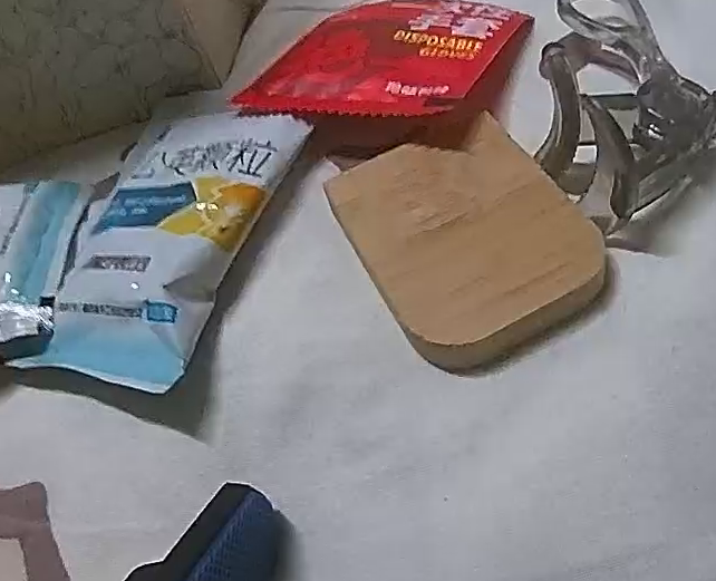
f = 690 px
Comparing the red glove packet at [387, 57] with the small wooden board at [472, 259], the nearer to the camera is the small wooden board.
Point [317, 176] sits 0.162m from the camera.
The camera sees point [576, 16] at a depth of 0.164m.
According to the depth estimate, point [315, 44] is 0.183m from the camera.
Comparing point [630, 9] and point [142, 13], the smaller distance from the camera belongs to point [630, 9].
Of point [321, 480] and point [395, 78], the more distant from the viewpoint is point [395, 78].
